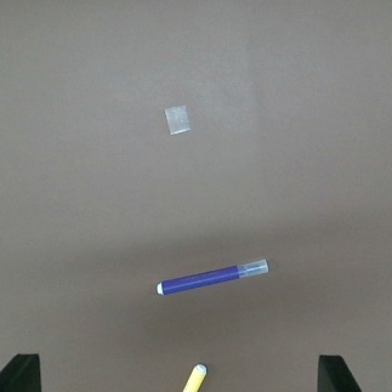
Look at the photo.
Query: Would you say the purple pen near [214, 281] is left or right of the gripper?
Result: right
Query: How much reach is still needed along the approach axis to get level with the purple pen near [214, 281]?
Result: 15.3 inches
